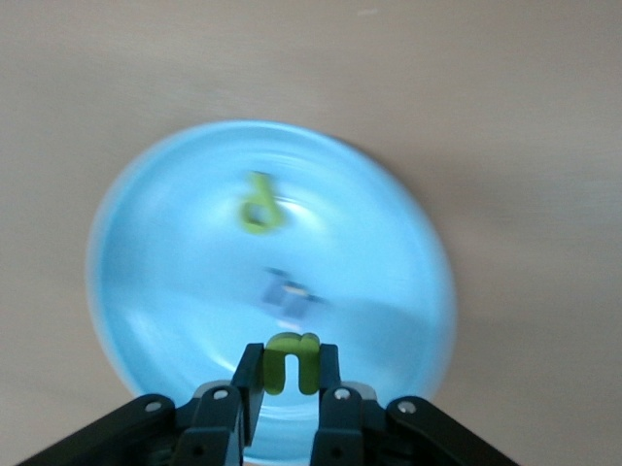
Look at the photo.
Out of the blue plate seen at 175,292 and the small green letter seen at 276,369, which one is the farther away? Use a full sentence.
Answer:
Depth comparison of the blue plate seen at 175,292 and the small green letter seen at 276,369: the farther is the blue plate.
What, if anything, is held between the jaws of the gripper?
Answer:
A green, arch-shaped piece
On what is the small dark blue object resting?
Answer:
The light blue plate
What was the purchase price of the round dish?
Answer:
The price of the dish cannot be determined from the photo.
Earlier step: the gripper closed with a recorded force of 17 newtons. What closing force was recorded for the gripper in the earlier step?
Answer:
17 newtons
